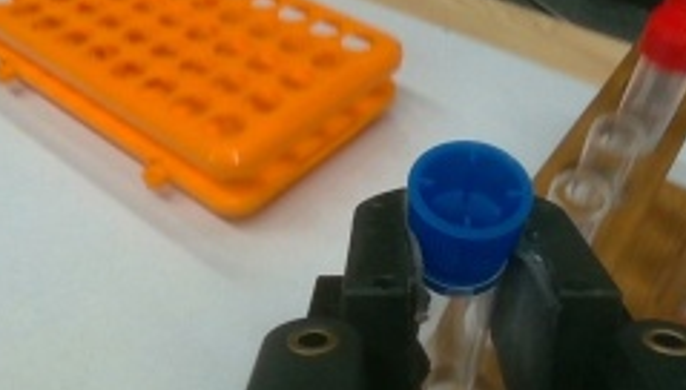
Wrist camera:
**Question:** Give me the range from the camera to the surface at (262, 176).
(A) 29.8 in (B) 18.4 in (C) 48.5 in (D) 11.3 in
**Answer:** D

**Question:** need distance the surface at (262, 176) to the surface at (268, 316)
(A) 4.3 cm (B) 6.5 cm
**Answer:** B

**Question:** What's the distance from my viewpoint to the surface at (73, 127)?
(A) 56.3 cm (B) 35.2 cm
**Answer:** B

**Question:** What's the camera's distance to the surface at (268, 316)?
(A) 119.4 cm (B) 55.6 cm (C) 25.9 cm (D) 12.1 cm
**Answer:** C

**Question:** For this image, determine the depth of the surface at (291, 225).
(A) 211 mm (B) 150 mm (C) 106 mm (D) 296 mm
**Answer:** D

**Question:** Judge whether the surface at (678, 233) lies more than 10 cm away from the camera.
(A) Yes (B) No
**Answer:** A

